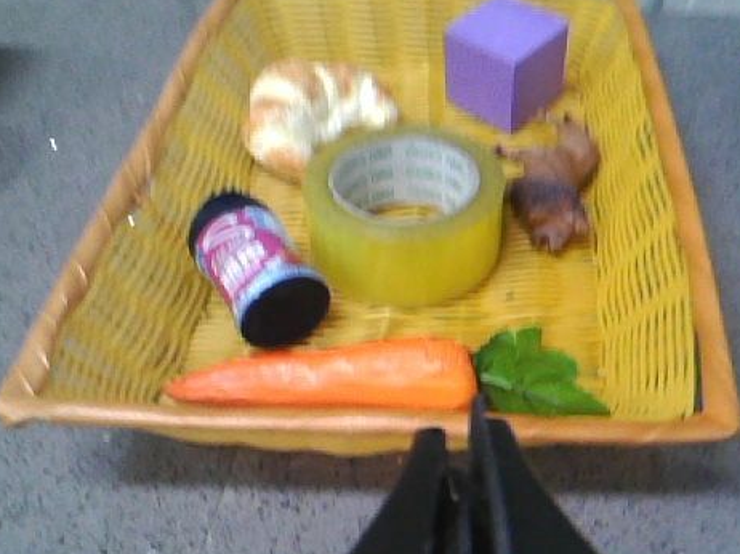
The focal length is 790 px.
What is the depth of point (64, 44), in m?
0.636
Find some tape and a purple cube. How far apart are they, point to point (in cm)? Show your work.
Tape: pixel (370, 184), depth ≈ 46.7 cm
Purple cube: pixel (506, 44), depth ≈ 50.1 cm
Offset across the image ≈ 12.5 cm
Depth offset = 50.1 − 46.7 = 3.4 cm
Straight-line distance = √(offset across the image² + depth offset²) = √(12.5² + 3.4²) = 13.0 cm
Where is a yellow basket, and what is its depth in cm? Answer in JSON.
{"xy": [128, 319], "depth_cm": 37.1}
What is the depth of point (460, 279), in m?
0.416
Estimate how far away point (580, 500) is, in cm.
35.2
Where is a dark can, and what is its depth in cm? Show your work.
Position in the image: (242, 248)
Opposite edges: (205, 204), (305, 337)
Size in the image = √((305 − 205)² + (337 − 204)²) = 166 px
True size ≈ 8.7 cm
Depth = focal length × true size / size in the image = 790 × 8.7 / 166 = 41.4 cm
